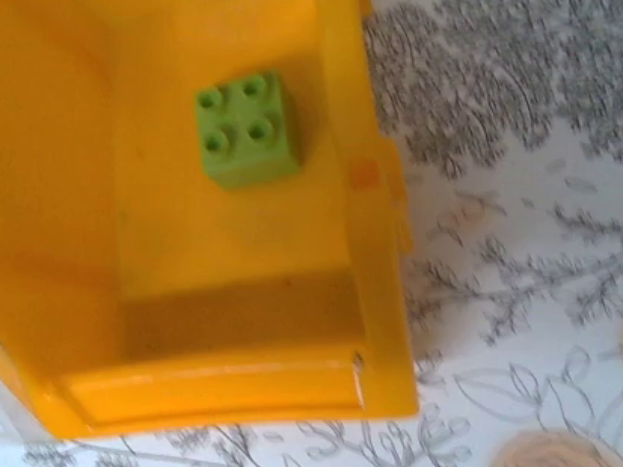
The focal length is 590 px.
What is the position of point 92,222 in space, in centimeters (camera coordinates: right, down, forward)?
(-8.0, -0.4, 21.0)

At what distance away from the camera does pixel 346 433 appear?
196mm

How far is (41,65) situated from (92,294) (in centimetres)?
7.9

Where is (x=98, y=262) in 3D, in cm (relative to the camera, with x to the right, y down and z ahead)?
(-7.7, 1.1, 20.8)

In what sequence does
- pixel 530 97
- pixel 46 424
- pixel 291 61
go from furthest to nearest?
pixel 291 61 → pixel 530 97 → pixel 46 424

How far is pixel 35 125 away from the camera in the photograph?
0.186m

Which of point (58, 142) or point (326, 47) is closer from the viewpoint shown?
point (326, 47)

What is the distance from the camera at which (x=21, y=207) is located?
172mm

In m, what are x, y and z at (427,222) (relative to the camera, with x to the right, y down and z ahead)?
(0.039, -0.004, 0.205)

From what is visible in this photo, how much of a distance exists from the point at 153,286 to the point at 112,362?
3.2 cm

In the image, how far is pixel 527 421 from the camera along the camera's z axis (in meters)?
0.184

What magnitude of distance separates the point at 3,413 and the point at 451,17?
0.667ft

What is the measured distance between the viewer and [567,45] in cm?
20.7

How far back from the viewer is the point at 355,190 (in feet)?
0.434

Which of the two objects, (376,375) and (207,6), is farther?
(207,6)

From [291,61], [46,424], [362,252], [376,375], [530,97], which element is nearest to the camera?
[362,252]

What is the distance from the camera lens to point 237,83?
207 millimetres

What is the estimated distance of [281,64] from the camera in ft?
0.747

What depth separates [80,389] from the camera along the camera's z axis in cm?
17.2

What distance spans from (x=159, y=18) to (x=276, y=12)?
0.050m

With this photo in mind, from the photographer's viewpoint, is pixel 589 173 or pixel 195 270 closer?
pixel 589 173

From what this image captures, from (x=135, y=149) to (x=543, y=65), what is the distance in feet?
0.497

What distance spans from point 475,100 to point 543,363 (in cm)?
9.1
